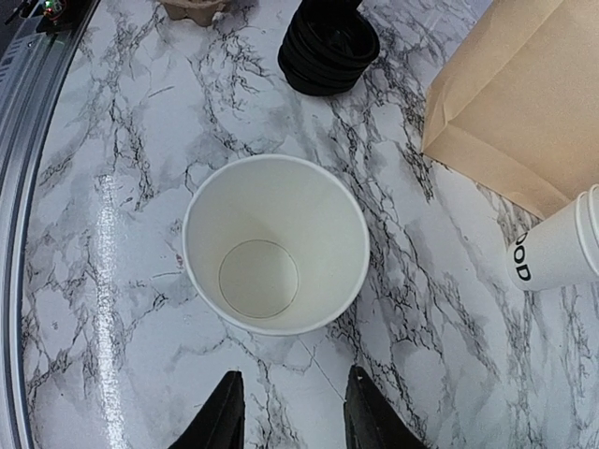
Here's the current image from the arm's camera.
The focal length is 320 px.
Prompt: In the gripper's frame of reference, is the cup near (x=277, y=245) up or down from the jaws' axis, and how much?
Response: Down 4.1 centimeters.

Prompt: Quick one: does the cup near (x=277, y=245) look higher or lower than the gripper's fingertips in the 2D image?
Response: Higher.

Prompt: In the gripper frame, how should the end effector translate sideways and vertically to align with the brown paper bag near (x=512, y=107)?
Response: Right 19.3 centimeters, up 8.0 centimeters.

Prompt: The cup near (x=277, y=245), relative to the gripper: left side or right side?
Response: Left.

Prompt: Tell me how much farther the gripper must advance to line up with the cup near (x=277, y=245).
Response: 16.0 centimeters.

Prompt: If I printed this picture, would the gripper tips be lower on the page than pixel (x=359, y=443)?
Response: No.

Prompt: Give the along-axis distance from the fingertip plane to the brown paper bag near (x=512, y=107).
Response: 18.4 centimeters.

